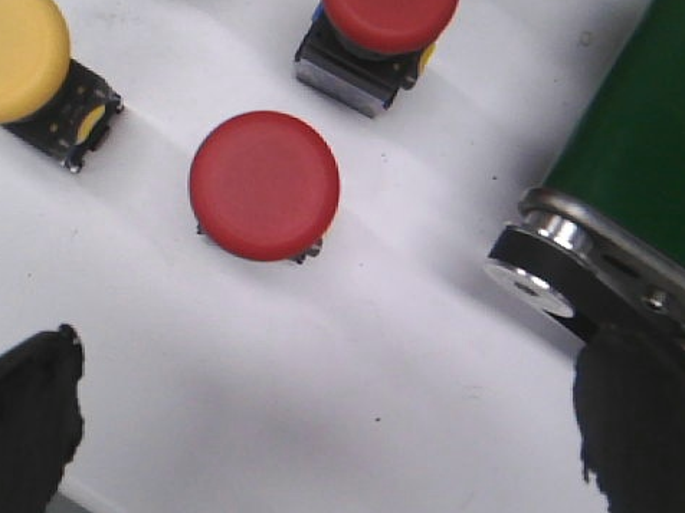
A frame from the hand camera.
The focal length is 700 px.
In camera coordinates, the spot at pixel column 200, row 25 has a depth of 0.25 meters.
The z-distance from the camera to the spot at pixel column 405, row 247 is 0.25 meters.
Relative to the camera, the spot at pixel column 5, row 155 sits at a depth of 0.24 meters.
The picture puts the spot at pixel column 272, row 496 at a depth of 0.24 meters.
